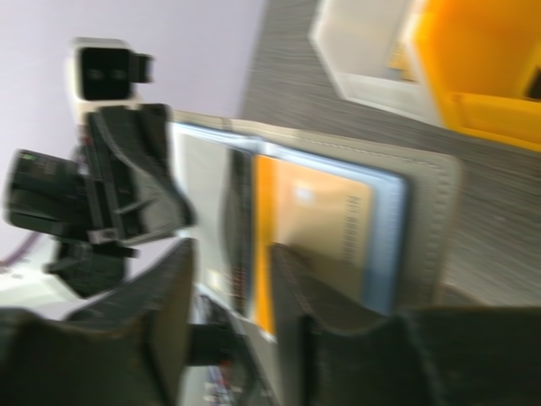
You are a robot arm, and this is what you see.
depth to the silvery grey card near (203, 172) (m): 0.179
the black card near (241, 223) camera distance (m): 0.165
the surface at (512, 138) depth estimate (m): 0.195
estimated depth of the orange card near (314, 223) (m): 0.132
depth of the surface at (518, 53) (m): 0.216
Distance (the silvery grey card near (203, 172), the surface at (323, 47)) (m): 0.182
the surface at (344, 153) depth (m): 0.121
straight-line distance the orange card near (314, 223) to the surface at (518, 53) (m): 0.175
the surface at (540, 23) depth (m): 0.214
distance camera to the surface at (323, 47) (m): 0.301
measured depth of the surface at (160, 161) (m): 0.237
